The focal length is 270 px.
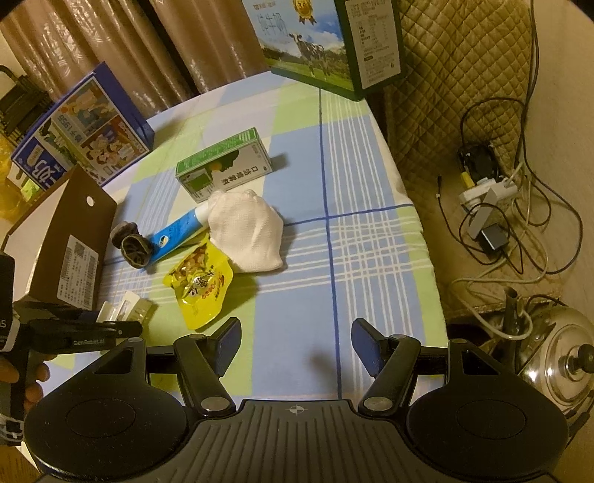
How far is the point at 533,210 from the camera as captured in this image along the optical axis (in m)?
0.517

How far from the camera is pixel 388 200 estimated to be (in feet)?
0.906

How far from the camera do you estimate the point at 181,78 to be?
4.131ft

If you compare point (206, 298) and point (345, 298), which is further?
point (206, 298)

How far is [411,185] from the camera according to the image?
65.7 cm

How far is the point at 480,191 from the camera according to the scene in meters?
0.532

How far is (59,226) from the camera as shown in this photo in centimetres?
28.3

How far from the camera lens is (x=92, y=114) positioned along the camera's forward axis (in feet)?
1.198

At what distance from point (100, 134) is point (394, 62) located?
55.1 centimetres

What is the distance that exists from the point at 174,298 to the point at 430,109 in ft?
2.064

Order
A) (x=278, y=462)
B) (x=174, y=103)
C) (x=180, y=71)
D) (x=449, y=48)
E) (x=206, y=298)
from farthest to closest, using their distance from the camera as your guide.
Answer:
(x=174, y=103)
(x=180, y=71)
(x=449, y=48)
(x=206, y=298)
(x=278, y=462)

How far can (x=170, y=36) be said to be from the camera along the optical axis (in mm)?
1007

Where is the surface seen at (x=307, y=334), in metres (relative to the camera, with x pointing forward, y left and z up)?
(0.231, -0.010, -0.066)

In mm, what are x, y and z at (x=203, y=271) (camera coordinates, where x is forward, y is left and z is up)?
(277, 97, -16)

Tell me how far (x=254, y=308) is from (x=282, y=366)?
0.209 ft

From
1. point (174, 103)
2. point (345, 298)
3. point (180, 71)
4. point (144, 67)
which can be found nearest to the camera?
point (345, 298)

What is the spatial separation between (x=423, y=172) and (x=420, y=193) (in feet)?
0.207

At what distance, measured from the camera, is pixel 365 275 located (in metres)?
0.243

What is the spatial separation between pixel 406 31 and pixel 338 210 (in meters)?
0.440

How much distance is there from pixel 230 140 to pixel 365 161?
0.545 ft

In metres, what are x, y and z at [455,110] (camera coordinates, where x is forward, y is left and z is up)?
(0.513, -0.375, 0.344)

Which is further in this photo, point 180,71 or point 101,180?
point 180,71
